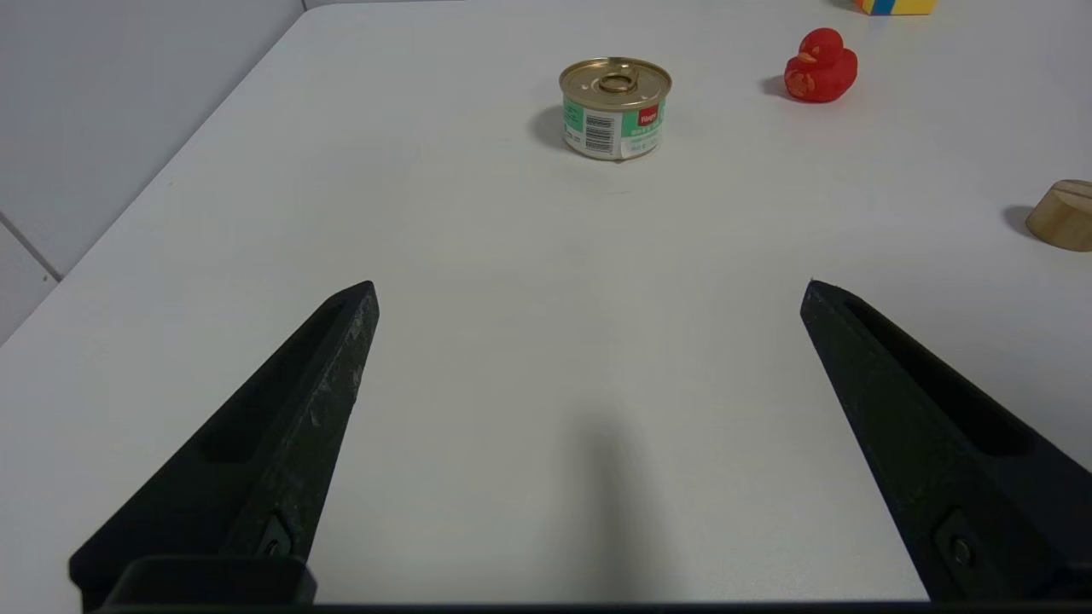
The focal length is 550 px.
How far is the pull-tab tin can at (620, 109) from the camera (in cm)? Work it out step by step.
Actual span ≈ 6.0 cm
Edges: (563, 109), (664, 109)
Span in pixels = 664 - 563 = 101 px
Distance from the camera = focal length × actual span / span in pixels = 550 × 6.0 / 101 = 32.7 cm
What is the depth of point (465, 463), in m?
0.204
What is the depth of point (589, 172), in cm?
33.5
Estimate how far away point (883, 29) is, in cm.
47.0
